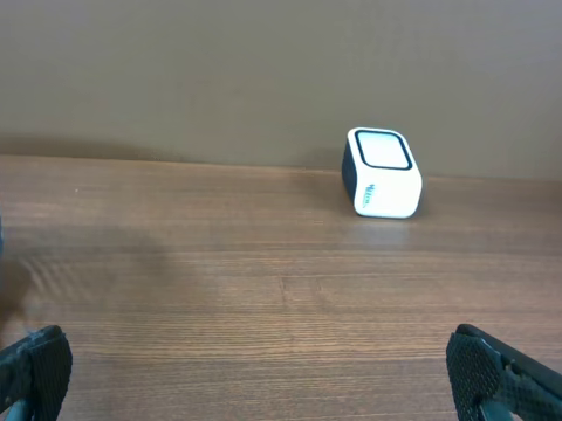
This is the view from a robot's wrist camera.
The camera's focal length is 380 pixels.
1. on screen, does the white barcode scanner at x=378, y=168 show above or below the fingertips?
above
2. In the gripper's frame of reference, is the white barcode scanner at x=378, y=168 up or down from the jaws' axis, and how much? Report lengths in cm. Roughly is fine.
10 cm down
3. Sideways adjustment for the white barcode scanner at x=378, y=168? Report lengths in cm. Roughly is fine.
15 cm right
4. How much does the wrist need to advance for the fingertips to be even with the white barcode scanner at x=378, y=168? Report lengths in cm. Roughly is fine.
41 cm
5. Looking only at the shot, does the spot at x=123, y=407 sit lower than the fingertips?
yes
